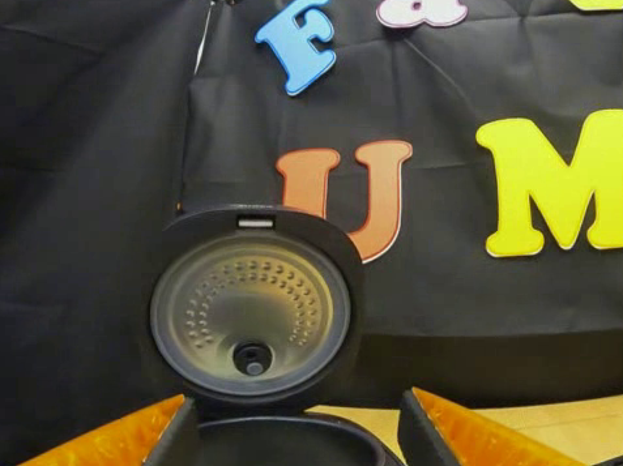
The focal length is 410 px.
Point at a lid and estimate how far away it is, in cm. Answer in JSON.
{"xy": [252, 310], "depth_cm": 36.9}
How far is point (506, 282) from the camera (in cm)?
66.3
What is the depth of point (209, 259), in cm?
33.8
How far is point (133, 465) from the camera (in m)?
0.091
